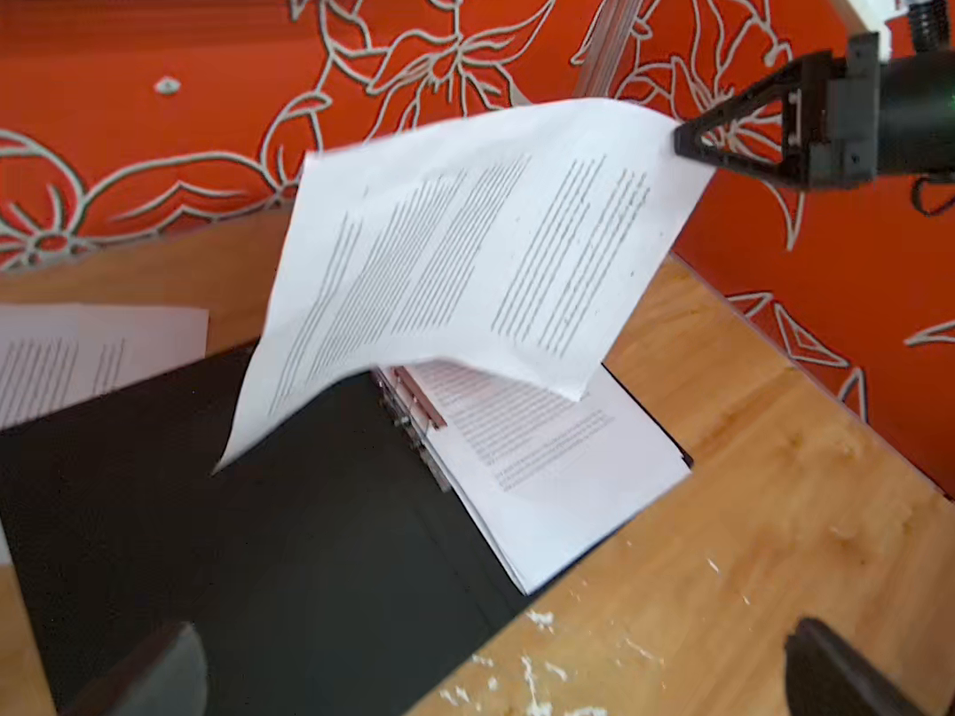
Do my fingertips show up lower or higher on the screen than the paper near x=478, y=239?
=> lower
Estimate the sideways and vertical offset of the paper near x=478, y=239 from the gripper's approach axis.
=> left: 0.1 inches, down: 1.7 inches
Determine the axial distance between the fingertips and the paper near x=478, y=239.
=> 11.5 inches
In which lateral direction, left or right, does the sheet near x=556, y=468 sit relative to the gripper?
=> right
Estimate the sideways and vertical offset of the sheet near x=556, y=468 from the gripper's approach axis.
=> right: 2.5 inches, down: 10.3 inches
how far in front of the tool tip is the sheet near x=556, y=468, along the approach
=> 13.6 inches
